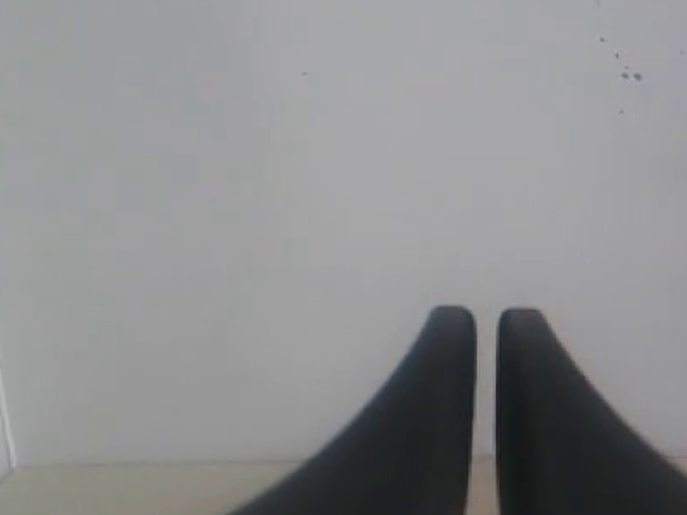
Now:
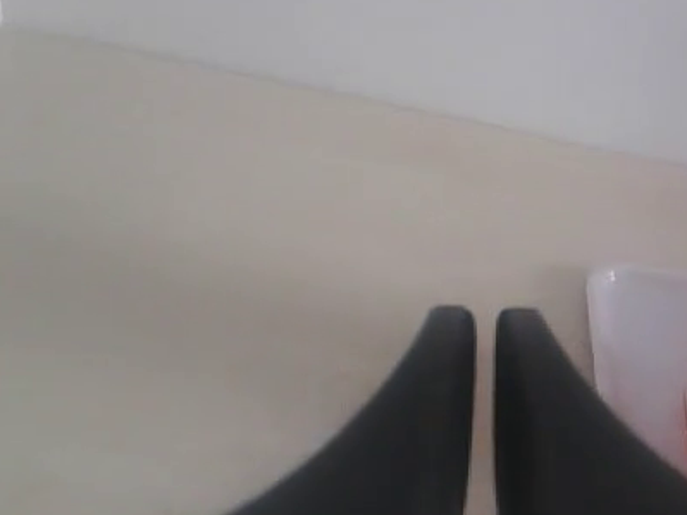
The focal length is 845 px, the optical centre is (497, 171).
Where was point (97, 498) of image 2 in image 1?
out of view
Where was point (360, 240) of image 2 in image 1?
out of view
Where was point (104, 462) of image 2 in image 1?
out of view
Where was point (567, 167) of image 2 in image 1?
hidden
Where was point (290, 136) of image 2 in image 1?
out of view
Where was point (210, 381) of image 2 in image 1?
out of view
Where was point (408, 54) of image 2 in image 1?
hidden
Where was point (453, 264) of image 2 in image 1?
out of view
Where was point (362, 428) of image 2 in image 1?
on the gripper
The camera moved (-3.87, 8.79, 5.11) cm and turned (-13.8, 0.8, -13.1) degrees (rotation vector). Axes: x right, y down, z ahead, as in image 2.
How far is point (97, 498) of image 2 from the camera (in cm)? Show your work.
In image 1: out of view, so can't triangulate
Depth by eye ≈ 31.5 cm
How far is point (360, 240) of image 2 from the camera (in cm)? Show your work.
In image 1: out of view, so can't triangulate
Depth by eye ≈ 49.0 cm
